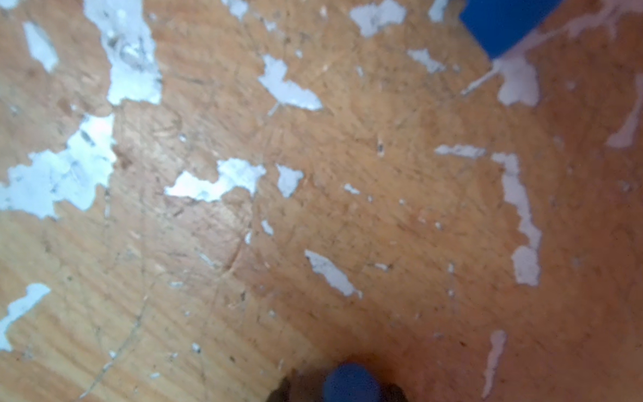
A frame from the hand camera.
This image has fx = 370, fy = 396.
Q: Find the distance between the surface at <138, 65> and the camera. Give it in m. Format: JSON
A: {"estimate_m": 0.077}
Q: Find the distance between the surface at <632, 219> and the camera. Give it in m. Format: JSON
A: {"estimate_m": 0.081}
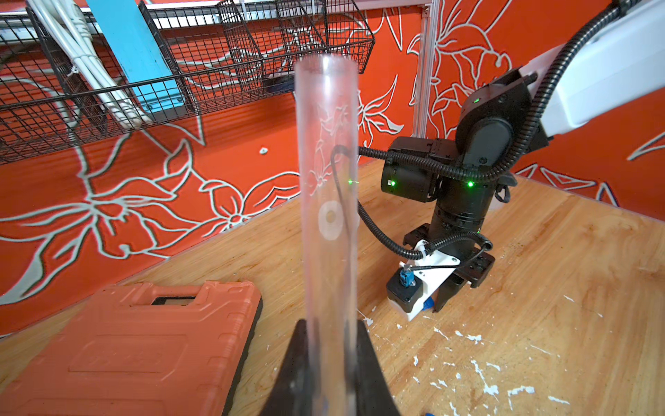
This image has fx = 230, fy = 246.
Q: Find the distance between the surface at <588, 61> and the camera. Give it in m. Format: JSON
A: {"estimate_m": 0.161}
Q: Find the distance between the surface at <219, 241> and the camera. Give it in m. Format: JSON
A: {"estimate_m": 0.533}
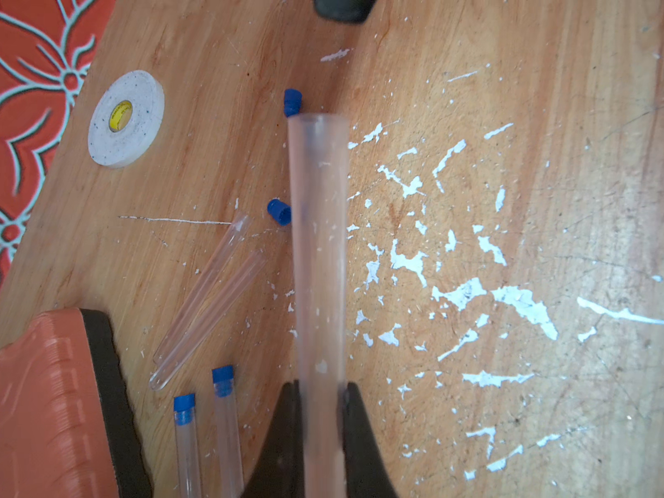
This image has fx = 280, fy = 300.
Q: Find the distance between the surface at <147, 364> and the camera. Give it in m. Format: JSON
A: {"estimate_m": 0.267}
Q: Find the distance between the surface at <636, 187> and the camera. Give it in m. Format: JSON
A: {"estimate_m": 0.164}
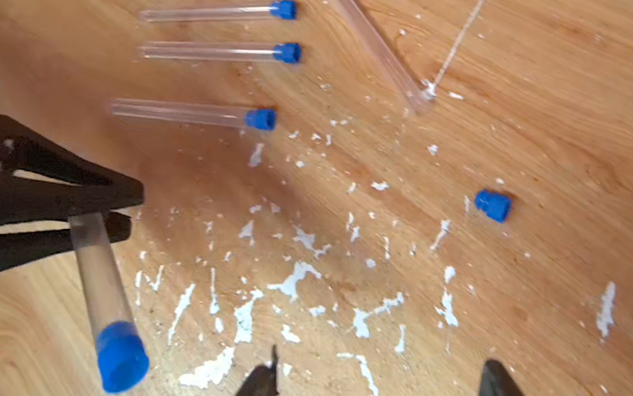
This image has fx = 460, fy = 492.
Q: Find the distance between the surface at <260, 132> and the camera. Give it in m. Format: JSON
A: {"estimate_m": 0.372}
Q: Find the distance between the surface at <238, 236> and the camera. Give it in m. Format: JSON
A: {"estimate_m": 0.352}
